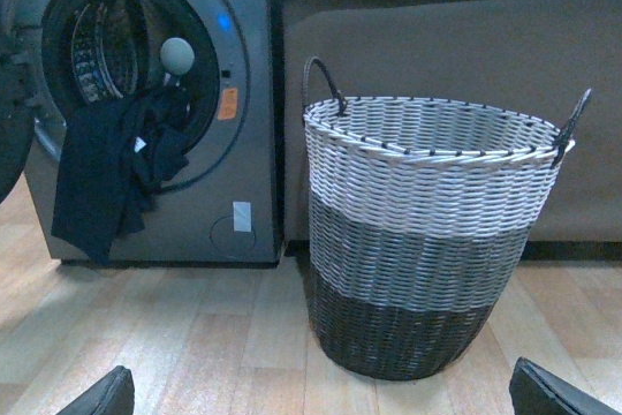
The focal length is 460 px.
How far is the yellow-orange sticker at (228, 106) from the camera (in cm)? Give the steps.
Real span ≈ 6.2 cm
Opposite edges: (226, 119), (231, 88)
Span in the image = √((231 − 226)² + (119 − 88)²) = 31 px
Depth = focal length × real span ÷ span in the image = 460 × 6.2 ÷ 31 = 92.0 cm
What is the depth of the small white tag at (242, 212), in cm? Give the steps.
Real span ≈ 7.0 cm
Opposite edges: (242, 202), (242, 231)
Span in the image = 231 − 202 = 29 px
Depth = focal length × real span ÷ span in the image = 460 × 7.0 ÷ 29 = 111.0 cm
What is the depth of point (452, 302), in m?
0.729
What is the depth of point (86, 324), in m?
0.984
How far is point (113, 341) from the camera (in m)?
0.933
